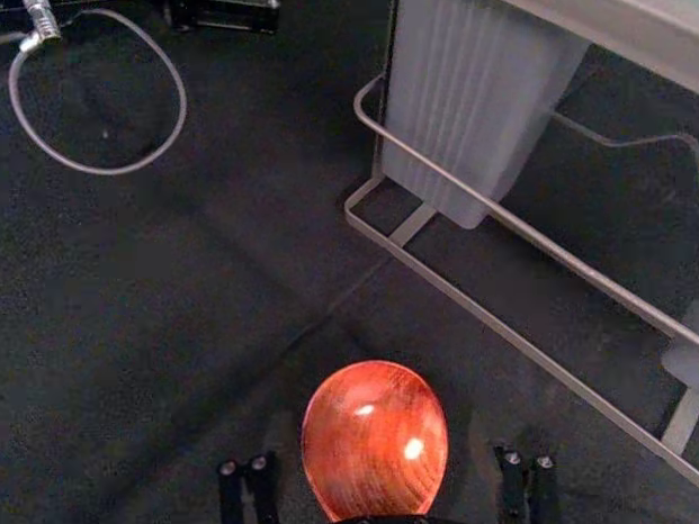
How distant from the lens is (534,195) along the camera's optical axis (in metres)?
0.28

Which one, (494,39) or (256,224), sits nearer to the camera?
(494,39)

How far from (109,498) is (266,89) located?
0.26m

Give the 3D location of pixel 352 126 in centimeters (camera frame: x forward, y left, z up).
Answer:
(29.6, -0.2, 9.1)

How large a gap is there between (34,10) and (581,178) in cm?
30.7

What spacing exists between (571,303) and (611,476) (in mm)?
86

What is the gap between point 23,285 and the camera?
0.24 meters

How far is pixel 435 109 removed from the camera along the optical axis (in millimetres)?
175

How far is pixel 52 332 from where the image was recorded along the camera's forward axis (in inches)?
8.89

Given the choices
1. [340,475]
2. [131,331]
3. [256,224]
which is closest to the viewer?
[340,475]

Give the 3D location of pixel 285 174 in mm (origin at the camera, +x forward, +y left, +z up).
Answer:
(274, 40, 54)

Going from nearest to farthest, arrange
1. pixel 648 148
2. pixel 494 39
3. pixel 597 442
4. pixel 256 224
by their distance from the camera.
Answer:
pixel 494 39, pixel 597 442, pixel 256 224, pixel 648 148

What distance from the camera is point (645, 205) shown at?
280mm

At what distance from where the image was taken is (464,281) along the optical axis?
245mm

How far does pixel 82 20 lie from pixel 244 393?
1.042ft

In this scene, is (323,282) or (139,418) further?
(323,282)

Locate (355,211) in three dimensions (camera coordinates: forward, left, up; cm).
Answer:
(26.3, -0.3, 3.0)

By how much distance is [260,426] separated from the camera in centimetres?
20.7

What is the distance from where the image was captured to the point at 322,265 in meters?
0.24

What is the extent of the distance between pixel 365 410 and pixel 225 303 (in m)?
0.10

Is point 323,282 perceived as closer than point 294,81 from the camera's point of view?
Yes

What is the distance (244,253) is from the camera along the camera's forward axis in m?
0.25

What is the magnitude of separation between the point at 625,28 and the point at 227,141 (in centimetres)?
23.1
